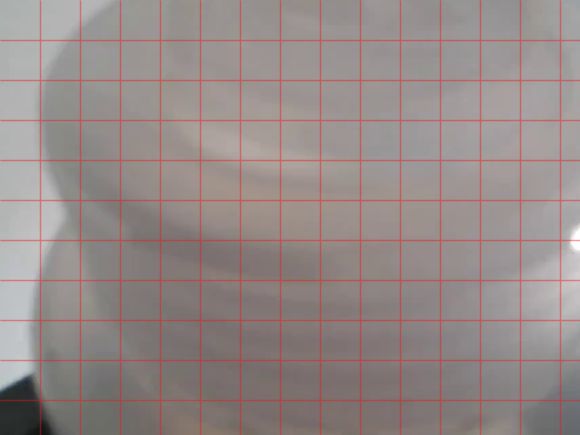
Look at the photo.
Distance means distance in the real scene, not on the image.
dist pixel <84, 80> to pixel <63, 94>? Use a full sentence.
The distance from pixel <84, 80> to pixel <63, 94> is 1.2 centimeters.

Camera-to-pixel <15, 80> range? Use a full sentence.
Pixel <15, 80> sits 28.1 centimeters from the camera.

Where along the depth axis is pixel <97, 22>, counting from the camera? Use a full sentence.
Measured from the camera, pixel <97, 22> is 31.3 centimeters away.

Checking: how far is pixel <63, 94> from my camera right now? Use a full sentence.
By my estimate, pixel <63, 94> is 30.0 centimeters from the camera.

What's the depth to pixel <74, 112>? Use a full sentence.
The camera sees pixel <74, 112> at a depth of 30.2 centimeters.

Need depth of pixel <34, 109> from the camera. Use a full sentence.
The distance from the camera to pixel <34, 109> is 28.9 centimeters.

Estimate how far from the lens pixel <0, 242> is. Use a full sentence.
Pixel <0, 242> sits 28.0 centimeters from the camera.

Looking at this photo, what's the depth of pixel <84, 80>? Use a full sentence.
The range from the camera to pixel <84, 80> is 30.5 centimeters.

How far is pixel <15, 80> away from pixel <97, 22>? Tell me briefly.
Straight-line distance, pixel <15, 80> to pixel <97, 22>: 5.5 centimeters.

